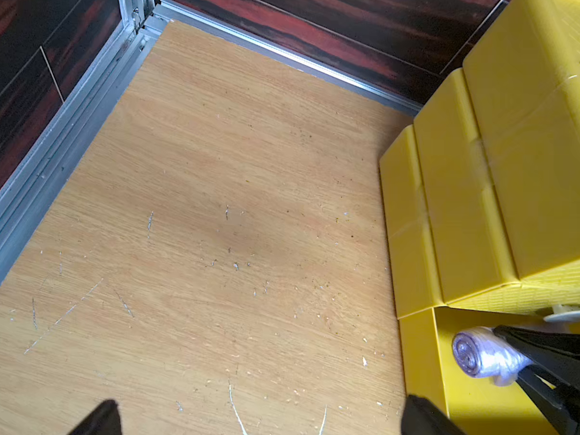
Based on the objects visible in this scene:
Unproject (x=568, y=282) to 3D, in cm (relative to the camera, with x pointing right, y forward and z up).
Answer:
(19.2, 24.4, -4.3)

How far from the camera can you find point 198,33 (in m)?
0.476

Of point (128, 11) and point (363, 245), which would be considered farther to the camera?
point (128, 11)

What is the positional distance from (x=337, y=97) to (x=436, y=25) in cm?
14.2

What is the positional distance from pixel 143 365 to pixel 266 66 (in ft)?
1.332

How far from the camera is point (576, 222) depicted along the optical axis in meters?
0.212

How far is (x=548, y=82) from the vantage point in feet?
0.788

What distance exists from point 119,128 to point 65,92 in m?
0.096

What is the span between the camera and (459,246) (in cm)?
29.4

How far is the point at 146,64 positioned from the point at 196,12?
0.414ft

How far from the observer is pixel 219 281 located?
332mm

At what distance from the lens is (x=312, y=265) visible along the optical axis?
1.216ft

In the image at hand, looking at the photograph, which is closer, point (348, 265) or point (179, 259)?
point (179, 259)

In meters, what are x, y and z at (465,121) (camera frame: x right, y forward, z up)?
(0.151, 0.302, 0.078)

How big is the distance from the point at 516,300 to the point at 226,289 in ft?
0.845

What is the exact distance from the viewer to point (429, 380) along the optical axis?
31.3 cm

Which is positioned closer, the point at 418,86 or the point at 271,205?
the point at 271,205

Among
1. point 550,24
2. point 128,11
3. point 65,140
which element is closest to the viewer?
point 550,24

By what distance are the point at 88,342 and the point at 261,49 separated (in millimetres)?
432

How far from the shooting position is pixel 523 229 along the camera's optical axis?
0.242m

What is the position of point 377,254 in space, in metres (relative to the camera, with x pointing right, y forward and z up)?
(0.104, 0.402, -0.043)

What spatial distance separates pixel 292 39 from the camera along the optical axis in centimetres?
49.3

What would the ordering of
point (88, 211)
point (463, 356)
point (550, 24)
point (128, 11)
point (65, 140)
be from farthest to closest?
point (128, 11) > point (65, 140) > point (88, 211) > point (463, 356) > point (550, 24)
